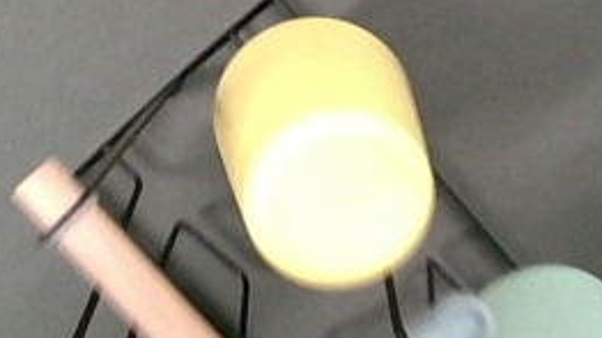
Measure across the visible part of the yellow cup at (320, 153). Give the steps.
Actual span ≈ 5.8 cm
Edge pixels: (233, 183), (416, 122)
Apparent span = √((416 − 233)² + (183 − 122)²) = 193 px
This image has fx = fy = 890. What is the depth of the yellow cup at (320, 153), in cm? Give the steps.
Depth = focal length × actual span ÷ apparent span = 890 × 5.8 ÷ 193 = 26.7 cm
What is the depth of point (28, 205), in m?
0.234
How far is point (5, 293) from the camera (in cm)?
42.2
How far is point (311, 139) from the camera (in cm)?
25.7
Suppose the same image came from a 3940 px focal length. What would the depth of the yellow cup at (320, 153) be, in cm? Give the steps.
Depth = focal length × actual span ÷ apparent span = 3940 × 5.8 ÷ 193 = 118.4 cm
